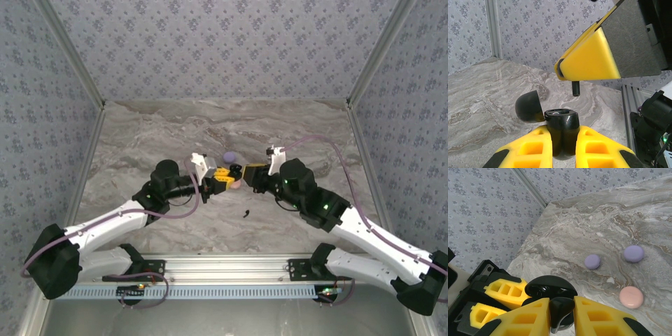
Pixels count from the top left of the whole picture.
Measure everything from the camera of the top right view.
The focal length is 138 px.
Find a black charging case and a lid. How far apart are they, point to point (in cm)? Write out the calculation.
Black charging case: pixel (560, 122), depth ≈ 8.0 cm
Lid: pixel (529, 105), depth ≈ 9.1 cm
Gap in the image plane ≈ 2.2 cm
Depth gap = 9.1 − 8.0 = 1.1 cm
Total distance = √(gap in the image plane² + depth gap²) = √(2.2² + 1.1²) = 2.5 cm
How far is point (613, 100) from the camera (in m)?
0.56
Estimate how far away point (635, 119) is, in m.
0.46
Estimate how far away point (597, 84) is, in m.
0.65
